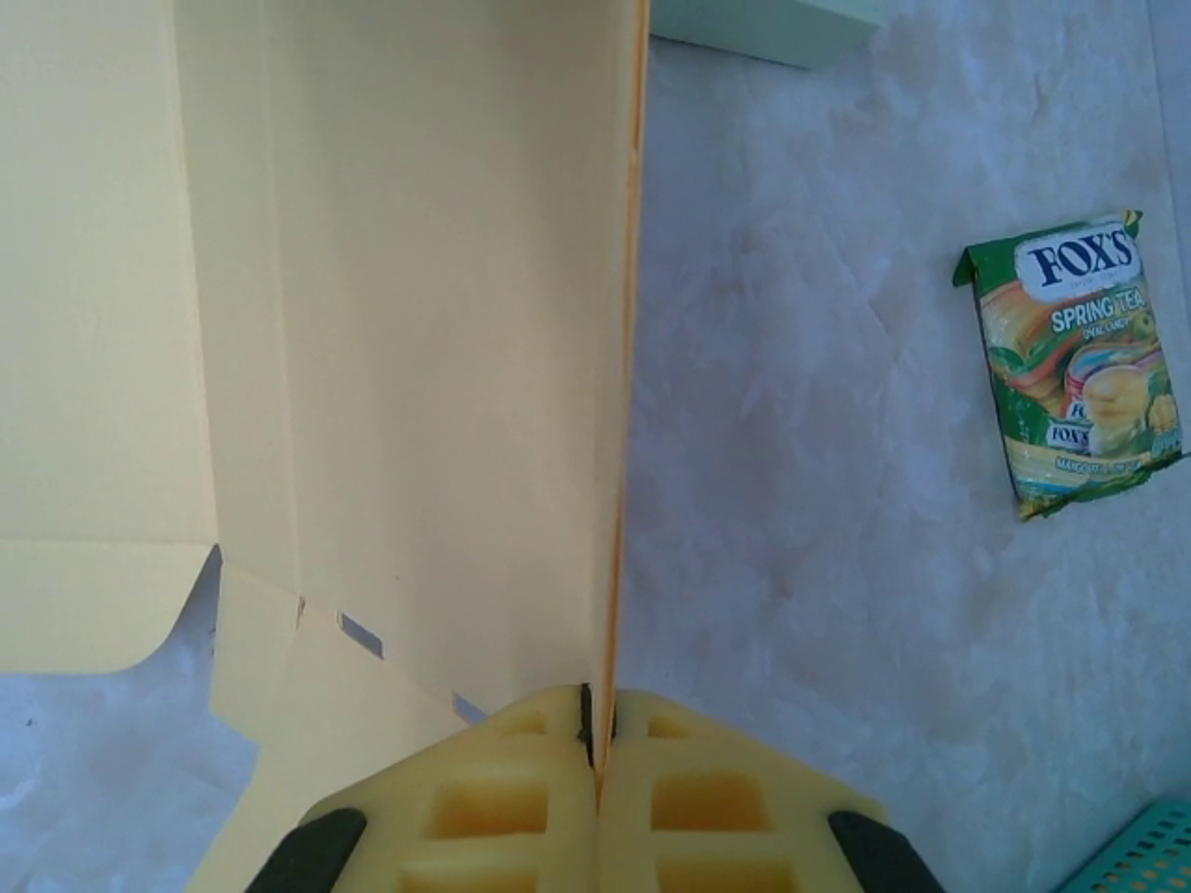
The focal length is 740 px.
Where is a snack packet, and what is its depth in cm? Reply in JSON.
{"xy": [1076, 367], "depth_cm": 36.7}
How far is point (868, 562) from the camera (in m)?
0.347
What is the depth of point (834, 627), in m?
0.339
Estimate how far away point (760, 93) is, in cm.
32.4
